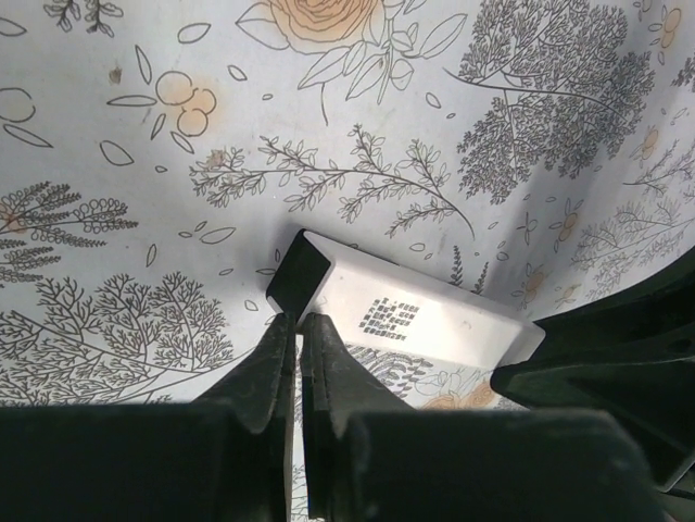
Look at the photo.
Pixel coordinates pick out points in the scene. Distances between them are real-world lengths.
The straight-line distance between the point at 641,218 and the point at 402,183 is 0.198 meters.
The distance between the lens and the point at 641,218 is 0.295 meters.
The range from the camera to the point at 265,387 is 0.085 meters.
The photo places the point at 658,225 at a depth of 0.314 meters.
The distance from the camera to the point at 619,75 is 0.215 meters.
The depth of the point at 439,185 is 0.186 meters.
